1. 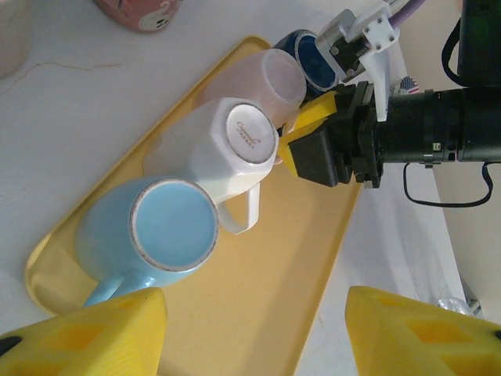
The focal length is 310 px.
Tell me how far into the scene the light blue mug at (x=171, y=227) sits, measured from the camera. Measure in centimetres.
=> About 18.4 cm.
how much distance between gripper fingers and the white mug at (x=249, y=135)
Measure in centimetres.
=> About 15.2 cm.
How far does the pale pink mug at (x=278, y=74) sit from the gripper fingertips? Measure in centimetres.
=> About 22.3 cm.
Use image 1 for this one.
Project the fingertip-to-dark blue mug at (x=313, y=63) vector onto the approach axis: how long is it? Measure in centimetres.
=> About 30.1 cm.
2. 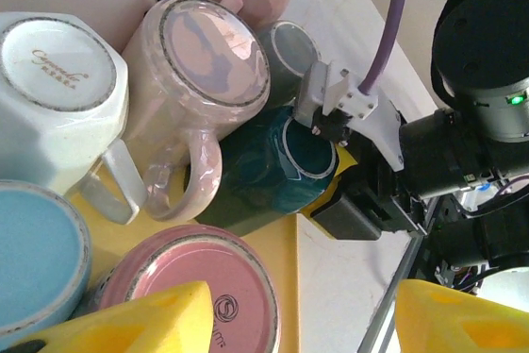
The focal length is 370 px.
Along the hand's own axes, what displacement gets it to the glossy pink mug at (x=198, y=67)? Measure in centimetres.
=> Left by 5.8 cm, then up by 2.9 cm, then forward by 14.1 cm.
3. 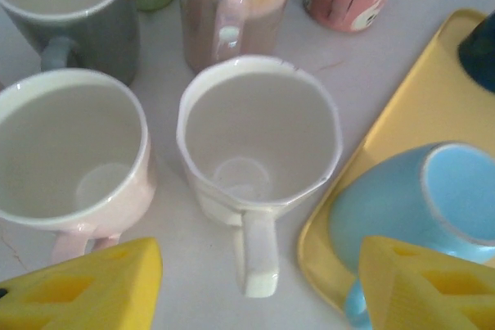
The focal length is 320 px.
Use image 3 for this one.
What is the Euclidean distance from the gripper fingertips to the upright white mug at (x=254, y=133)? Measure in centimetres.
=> About 14.4 cm.
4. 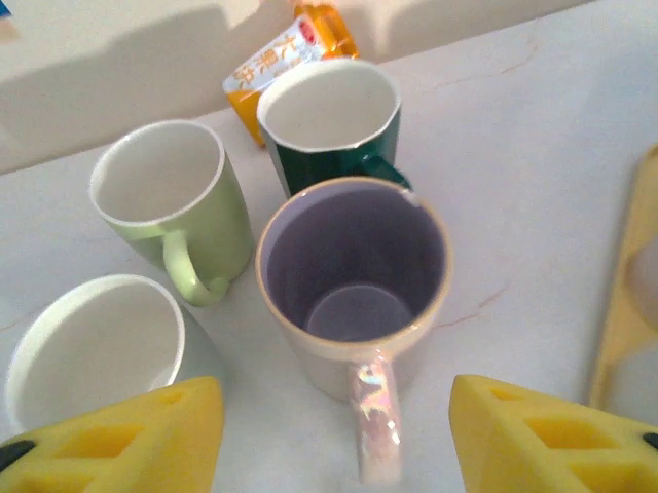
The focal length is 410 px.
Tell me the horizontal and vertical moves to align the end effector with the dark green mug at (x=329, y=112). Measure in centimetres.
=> Left by 0.3 cm, then up by 3.9 cm.
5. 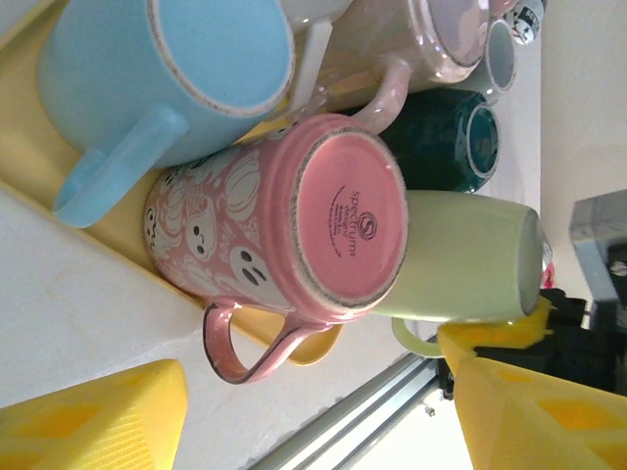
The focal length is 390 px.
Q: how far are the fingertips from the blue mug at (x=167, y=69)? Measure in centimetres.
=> About 10.0 cm.
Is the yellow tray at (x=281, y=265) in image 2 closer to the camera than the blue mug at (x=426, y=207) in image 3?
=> No.
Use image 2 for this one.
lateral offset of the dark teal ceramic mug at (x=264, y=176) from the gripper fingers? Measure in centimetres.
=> Left by 2.5 cm.
